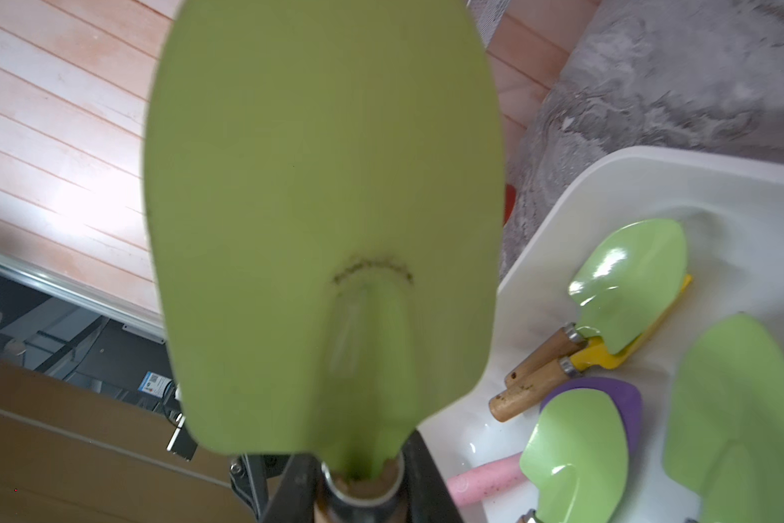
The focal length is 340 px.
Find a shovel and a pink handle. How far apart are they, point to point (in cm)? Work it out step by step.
Shovel: pixel (625, 285), depth ≈ 24.7 cm
Pink handle: pixel (495, 477), depth ≈ 30.0 cm
Gap in the image plane ≈ 18.1 cm
Depth gap = 30.0 - 24.7 = 5.3 cm
Total distance = √(gap in the image plane² + depth gap²) = √(18.1² + 5.3²) = 18.9 cm
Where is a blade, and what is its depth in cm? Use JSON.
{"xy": [575, 454], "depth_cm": 24.5}
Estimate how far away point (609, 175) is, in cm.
25.4
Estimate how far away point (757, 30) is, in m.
0.250
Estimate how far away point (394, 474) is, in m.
0.070
